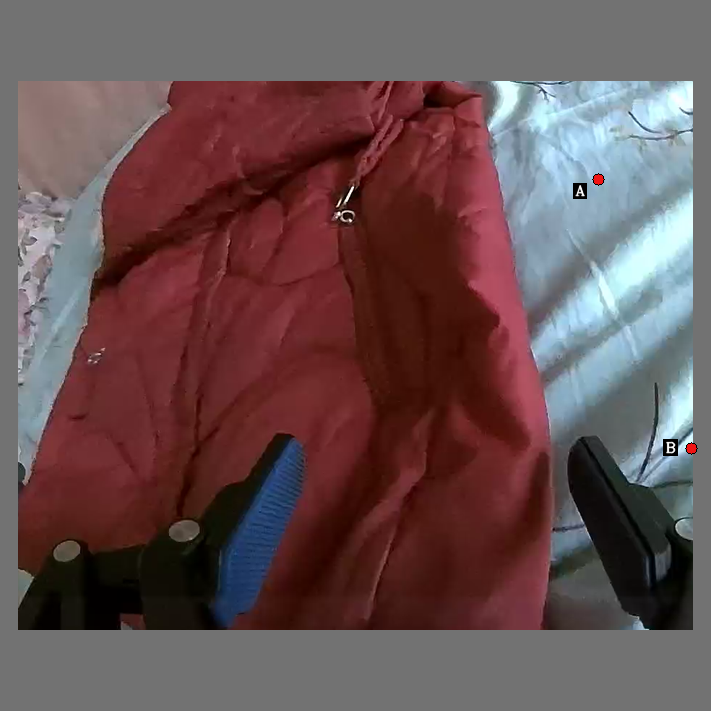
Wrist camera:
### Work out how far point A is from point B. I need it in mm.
about 155 mm

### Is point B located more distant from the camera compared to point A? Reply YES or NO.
NO

